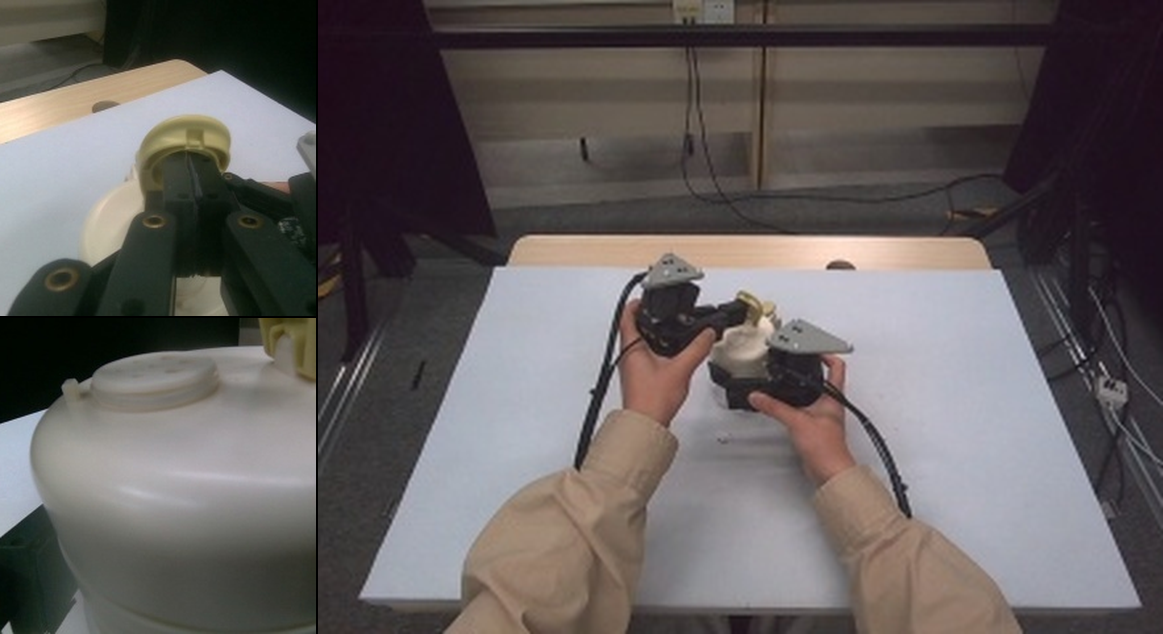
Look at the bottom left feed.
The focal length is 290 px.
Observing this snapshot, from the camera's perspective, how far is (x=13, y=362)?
67.3 cm

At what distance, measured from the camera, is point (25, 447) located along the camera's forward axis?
0.325m

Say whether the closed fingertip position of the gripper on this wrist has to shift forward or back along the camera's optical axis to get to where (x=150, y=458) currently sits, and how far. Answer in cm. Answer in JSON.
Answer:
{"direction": "back", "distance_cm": 6.0}

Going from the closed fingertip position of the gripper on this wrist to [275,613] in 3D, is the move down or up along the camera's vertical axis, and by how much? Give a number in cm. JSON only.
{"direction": "down", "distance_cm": 1.8}

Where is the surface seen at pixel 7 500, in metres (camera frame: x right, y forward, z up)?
(-0.117, 0.246, -0.019)

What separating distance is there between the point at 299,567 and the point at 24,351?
2.518 feet

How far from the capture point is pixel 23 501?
9.44 inches

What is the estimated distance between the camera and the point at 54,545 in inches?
2.71

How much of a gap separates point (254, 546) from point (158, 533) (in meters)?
0.015

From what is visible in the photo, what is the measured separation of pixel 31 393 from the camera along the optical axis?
2.347ft

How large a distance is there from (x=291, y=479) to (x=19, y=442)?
1.132 ft

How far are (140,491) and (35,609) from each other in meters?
0.040

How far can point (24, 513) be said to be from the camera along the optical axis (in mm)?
226

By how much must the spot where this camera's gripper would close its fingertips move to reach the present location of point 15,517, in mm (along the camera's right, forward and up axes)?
(-128, 115, -24)

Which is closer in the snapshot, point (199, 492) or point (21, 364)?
point (199, 492)

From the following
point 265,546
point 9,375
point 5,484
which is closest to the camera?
point 265,546

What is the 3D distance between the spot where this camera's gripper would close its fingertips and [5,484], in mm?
219

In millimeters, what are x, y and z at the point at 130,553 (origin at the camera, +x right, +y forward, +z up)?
(-4, 48, -13)

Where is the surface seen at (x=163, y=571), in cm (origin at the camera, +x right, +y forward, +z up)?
(0.1, 4.7, -1.6)

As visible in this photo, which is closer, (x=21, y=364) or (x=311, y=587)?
(x=311, y=587)

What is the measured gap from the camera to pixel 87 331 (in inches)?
29.44

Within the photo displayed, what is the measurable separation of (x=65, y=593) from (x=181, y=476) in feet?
0.155

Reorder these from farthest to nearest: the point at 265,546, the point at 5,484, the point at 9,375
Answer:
the point at 9,375
the point at 5,484
the point at 265,546

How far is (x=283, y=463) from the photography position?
0.044 m

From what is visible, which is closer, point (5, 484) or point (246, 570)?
point (246, 570)

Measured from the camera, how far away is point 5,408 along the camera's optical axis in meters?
0.693
